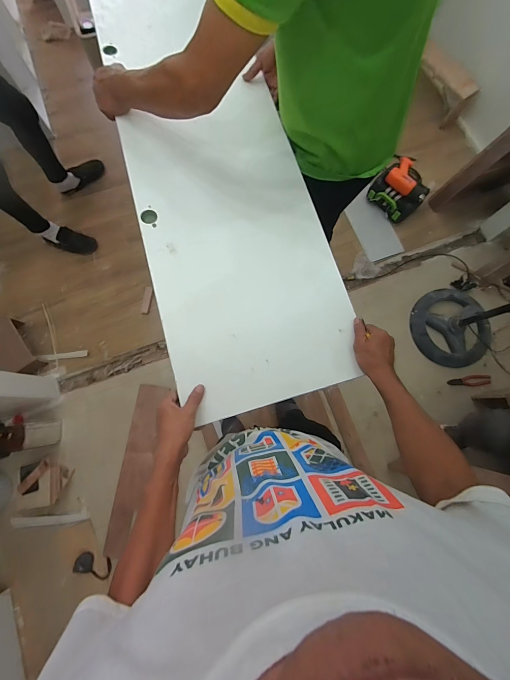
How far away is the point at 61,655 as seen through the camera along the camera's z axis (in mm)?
264

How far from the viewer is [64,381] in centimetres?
148.4

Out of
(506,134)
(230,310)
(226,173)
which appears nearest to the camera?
(230,310)

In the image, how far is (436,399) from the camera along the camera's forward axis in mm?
1453

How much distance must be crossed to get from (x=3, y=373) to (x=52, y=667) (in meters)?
1.38

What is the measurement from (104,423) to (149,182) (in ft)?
4.25

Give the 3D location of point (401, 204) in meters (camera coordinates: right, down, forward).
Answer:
(0.786, -0.728, 1.586)

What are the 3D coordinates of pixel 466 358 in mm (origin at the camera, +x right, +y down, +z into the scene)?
(1085, 95, 1512)

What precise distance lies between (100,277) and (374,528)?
170.1 cm

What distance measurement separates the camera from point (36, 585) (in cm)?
124.2

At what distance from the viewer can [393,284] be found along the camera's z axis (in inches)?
65.46

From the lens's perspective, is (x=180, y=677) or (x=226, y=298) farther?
(x=226, y=298)

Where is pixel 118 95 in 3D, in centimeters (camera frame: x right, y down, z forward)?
(-28.2, -50.4, 60.9)

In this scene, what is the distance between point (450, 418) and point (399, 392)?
1157 millimetres

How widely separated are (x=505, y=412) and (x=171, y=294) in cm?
113.8

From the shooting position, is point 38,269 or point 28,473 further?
point 38,269

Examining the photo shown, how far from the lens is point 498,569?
22.4cm

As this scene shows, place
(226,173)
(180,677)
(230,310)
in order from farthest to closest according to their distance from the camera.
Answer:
(226,173)
(230,310)
(180,677)

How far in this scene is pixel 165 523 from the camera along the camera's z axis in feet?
1.38

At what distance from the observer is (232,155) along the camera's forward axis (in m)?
0.70

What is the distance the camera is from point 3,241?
1.60 metres

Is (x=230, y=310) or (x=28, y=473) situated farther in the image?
(x=28, y=473)

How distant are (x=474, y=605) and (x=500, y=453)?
1.08 meters
